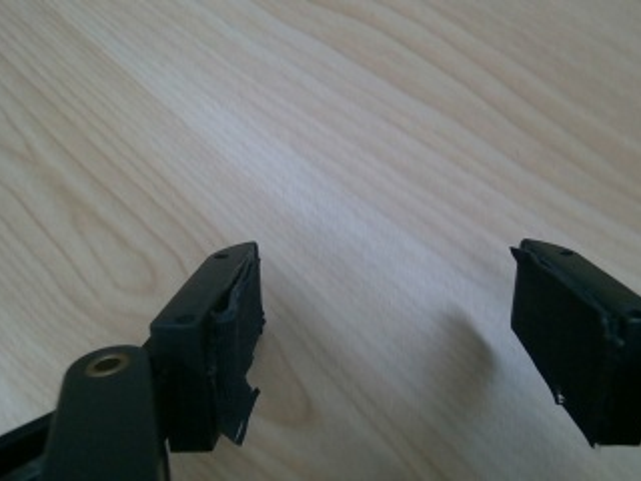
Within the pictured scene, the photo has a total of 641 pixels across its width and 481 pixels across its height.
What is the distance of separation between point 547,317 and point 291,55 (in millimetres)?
120

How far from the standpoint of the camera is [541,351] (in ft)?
0.271

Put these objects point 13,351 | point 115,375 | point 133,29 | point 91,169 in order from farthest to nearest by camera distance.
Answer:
point 133,29
point 91,169
point 13,351
point 115,375

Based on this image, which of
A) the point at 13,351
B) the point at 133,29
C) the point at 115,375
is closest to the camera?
the point at 115,375

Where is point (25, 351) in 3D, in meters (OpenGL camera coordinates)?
(-0.071, -0.027, -0.109)

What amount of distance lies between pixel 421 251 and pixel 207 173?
67mm

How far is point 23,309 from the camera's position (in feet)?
0.371

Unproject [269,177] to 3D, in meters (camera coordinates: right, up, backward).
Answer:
(-0.015, 0.019, -0.132)

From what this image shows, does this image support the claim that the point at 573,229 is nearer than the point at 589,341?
No

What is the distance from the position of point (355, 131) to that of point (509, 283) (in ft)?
0.221

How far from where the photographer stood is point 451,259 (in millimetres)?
124

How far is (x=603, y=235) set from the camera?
13.0cm

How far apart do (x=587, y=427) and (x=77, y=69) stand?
168 mm

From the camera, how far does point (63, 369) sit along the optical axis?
108 mm

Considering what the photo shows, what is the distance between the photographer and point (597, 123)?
149 millimetres

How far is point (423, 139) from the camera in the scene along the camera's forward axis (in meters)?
0.141

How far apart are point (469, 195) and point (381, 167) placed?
2.9 cm

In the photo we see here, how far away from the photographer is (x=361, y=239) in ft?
0.412

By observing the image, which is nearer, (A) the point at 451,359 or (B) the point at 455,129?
(A) the point at 451,359

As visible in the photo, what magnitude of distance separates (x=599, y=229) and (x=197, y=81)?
138 mm

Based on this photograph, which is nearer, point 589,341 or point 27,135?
point 589,341

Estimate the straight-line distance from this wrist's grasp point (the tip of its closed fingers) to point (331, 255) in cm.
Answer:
1.8

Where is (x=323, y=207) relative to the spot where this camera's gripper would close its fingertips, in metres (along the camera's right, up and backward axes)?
(-0.016, 0.016, -0.018)

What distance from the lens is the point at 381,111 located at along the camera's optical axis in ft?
0.476

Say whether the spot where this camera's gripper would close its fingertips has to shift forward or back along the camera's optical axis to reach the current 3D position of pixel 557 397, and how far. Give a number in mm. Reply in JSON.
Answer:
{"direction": "back", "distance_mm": 33}

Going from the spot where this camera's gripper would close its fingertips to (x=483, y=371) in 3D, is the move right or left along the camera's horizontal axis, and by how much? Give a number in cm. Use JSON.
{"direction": "right", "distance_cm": 2.6}

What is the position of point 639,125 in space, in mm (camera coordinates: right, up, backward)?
(116, 42, -149)
